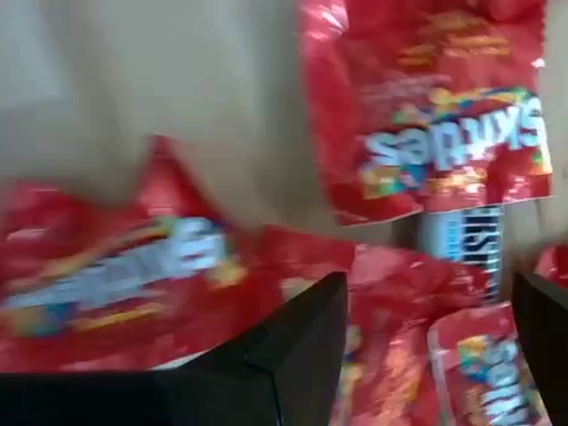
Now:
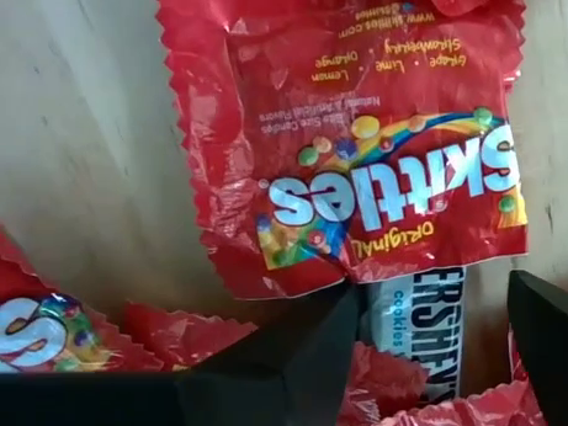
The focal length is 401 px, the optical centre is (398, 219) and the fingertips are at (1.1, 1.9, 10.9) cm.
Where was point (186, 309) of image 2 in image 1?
[308, 232]
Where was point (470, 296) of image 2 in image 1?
[508, 230]
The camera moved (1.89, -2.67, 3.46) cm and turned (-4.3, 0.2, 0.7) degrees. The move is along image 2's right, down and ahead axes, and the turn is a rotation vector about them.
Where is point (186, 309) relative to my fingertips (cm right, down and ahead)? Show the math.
Same point in image 1: (308, 232)
Lens distortion: small
Corrected for the turn = (308, 232) rotated by (4.3, -0.2, -0.7) degrees = (306, 203)
Parallax in x = 306 − 186 = 120 px
Pixels from centre = 306 − 398 = -92 px
Depth = (focal length × move right − pixels from centre × move ahead) ÷ parallax = (401 × 1.89 − (-92) × 3.46) ÷ 120 = (757.89 − (-318.32)) ÷ 120 = 1076.21 ÷ 120 = 9.0 cm
Right of the camera = (x − centre x) × depth ÷ focal length = (186 − 398) × 9.0 ÷ 401 = -4.8 cm
Down from the camera = (y − centre y) × depth ÷ focal length = (309 − 219) × 9.0 ÷ 401 = 2.0 cm
From the fingertips = (right, down, depth) − fingertips = (-4.8, 2.0, 9.0) − (1.1, 1.9, 10.9) = (-5.9, 0.1, -1.9) cm
Between the fingers? no
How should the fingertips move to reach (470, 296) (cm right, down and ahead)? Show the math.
Same point in image 1: (508, 230)
Lens distortion: small
Corrected for the turn = (508, 230) rotated by (4.3, -0.2, -0.7) degrees = (507, 199)
Parallax in y = 199 − 296 = -97 px
Pixels from centre = 199 − 219 = -20 px
Depth = (focal length × move down − pixels from centre × move ahead) ÷ parallax = (401 × (-2.67) − (-20) × 3.46) ÷ (-97) = (-1070.67 − (-69.2)) ÷ (-97) = -1001.47 ÷ (-97) = 10.3 cm
Right of the camera = (x − centre x) × depth ÷ focal length = (470 − 398) × 10.3 ÷ 401 = 1.8 cm
Down from the camera = (y − centre y) × depth ÷ focal length = (296 − 219) × 10.3 ÷ 401 = 2.0 cm
From the fingertips = (right, down, depth) − fingertips = (1.8, 2.0, 10.3) − (1.1, 1.9, 10.9) = (0.7, 0.1, -0.6) cm
Between the fingers? yes
